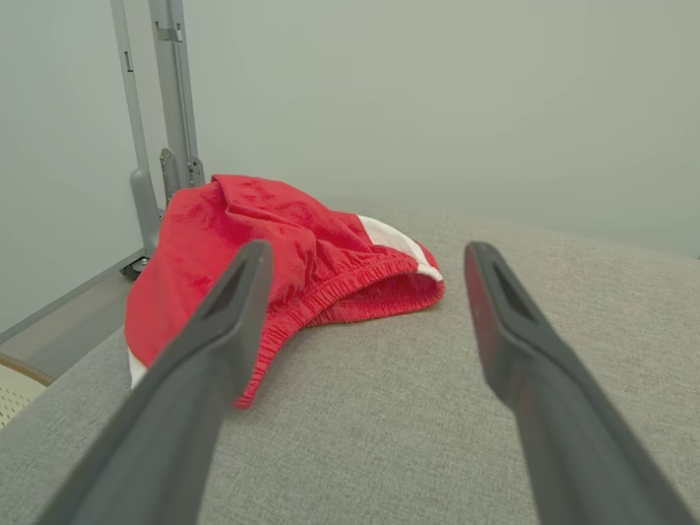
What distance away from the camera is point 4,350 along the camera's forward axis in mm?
765

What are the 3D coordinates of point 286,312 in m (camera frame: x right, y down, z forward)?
(-0.042, 0.033, 0.323)

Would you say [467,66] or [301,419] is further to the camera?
[467,66]

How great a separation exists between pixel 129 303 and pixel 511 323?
293 millimetres

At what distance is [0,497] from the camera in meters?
0.262

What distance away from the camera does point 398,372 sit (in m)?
0.324

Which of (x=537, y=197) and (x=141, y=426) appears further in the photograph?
(x=537, y=197)

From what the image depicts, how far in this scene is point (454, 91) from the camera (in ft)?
2.538

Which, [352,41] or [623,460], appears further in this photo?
[352,41]

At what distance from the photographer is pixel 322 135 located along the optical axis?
0.902m

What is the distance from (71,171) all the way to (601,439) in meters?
0.902

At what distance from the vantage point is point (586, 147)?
0.739m

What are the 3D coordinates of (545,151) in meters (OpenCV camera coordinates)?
(0.317, -0.180, 0.765)

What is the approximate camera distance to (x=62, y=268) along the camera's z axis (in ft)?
2.737

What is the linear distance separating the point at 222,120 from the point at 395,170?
377mm

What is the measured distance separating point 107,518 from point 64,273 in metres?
0.915

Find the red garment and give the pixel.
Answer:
[295, 218]

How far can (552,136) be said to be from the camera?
0.750 m
